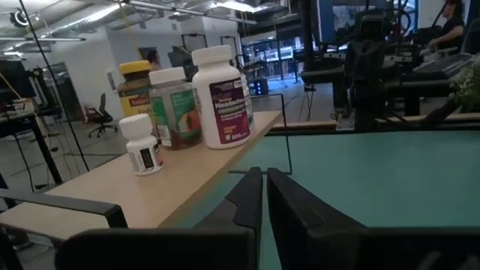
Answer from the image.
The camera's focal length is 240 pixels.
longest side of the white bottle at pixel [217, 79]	0.126 m
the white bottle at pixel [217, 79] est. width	0.060 m
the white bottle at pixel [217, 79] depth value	0.294 m
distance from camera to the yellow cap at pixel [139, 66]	0.376 m
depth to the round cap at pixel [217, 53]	0.294 m
